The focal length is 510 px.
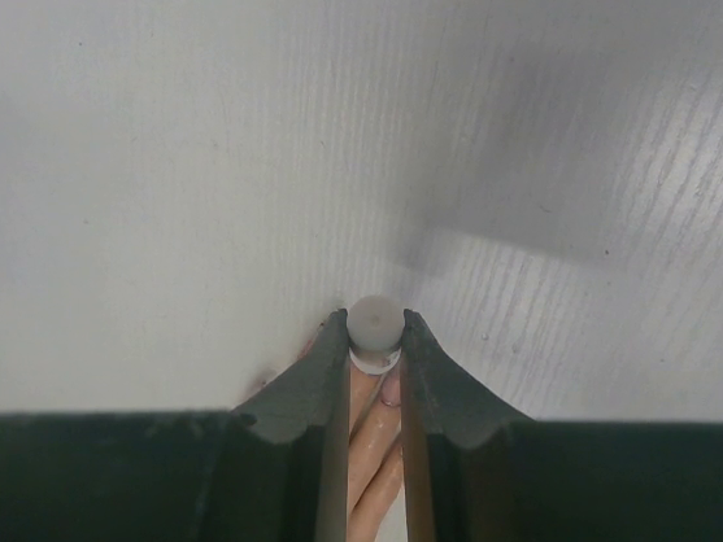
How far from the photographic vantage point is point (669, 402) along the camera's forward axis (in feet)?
0.560

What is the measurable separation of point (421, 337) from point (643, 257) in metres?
0.086

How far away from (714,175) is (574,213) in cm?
3.9

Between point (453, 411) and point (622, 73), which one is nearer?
point (453, 411)

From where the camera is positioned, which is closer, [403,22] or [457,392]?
[457,392]

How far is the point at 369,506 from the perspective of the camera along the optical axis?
22.6 centimetres

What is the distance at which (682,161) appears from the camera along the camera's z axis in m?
0.142

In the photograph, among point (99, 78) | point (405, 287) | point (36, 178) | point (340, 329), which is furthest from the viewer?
point (36, 178)

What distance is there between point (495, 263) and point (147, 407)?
0.219 m

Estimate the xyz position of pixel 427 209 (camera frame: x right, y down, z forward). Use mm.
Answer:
(24, -22, 179)

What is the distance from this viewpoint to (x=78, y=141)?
9.18 inches

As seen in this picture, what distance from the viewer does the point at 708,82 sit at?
13.2 cm

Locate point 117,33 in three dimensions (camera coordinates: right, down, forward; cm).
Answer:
(-9.7, -9.5, 20.2)

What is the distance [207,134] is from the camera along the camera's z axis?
0.667ft

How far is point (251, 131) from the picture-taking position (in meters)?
0.195

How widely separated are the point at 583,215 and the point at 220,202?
0.466ft

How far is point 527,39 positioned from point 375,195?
0.071 m

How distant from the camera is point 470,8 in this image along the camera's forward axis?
0.149 metres

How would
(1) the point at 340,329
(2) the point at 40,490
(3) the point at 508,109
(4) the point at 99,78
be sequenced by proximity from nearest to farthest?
(2) the point at 40,490
(1) the point at 340,329
(3) the point at 508,109
(4) the point at 99,78

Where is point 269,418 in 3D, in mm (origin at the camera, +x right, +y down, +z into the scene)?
(-14, 22, 76)

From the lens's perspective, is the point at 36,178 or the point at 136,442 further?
the point at 36,178

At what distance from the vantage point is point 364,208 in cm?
18.8

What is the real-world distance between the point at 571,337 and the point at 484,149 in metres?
0.073
